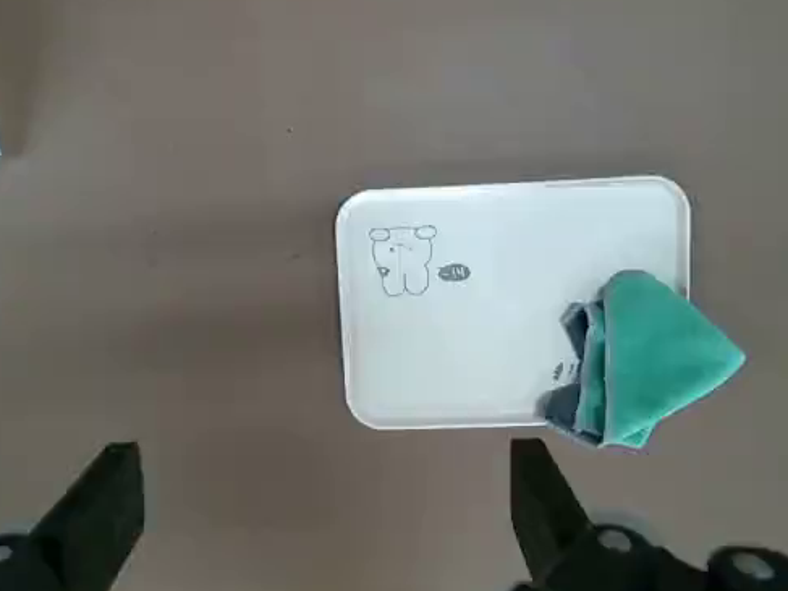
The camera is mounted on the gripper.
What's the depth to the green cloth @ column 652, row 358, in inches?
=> It's 20.3 inches away.
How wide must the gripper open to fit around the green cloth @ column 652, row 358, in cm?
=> Somewhere near 11.3 centimeters.
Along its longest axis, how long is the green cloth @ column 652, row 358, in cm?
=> Roughly 16.3 centimeters.
